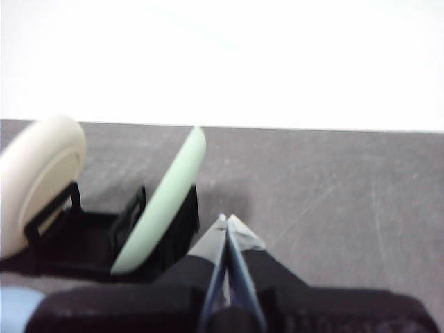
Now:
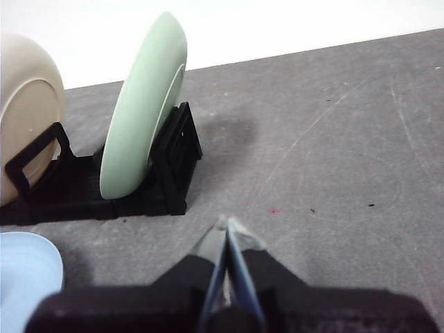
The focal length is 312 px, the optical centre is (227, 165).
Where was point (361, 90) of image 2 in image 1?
[346, 186]
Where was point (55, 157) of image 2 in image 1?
[65, 208]
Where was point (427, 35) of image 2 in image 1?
[410, 136]
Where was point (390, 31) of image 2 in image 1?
[379, 125]
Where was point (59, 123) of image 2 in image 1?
[75, 184]
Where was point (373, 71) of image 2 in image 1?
[359, 166]
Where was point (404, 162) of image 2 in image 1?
[374, 274]
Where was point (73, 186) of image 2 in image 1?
[77, 242]
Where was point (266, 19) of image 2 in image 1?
[272, 96]
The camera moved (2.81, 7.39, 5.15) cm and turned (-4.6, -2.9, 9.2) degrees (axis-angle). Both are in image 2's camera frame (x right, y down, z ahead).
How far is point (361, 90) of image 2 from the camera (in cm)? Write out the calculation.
Same point in image 1: (346, 186)
Lens distortion: small
With the camera's turn undone = (346, 186) rotated by (4.6, 2.9, -9.2) degrees = (364, 140)
Parallax in y = 140 - 90 = 50 px
Pixels from centre = 140 - 165 = -25 px
Depth = (focal length * move down - pixels from centre * move ahead) / parallax = (312 * 7.39 - (-25) * 5.15) / 50 = (2305.68 - (-128.75)) / 50 = 2434.43 / 50 = 48.7 cm
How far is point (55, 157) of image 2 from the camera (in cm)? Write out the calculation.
Same point in image 1: (65, 208)
Lens distortion: small
With the camera's turn undone = (65, 208) rotated by (4.6, 2.9, -9.2) degrees = (93, 205)
Parallax in y = 205 - 157 = 48 px
Pixels from centre = 205 - 165 = 40 px
Depth = (focal length * move down - pixels from centre * move ahead) / parallax = (312 * 7.39 - 40 * 5.15) / 48 = (2305.68 - 206) / 48 = 2099.68 / 48 = 43.7 cm
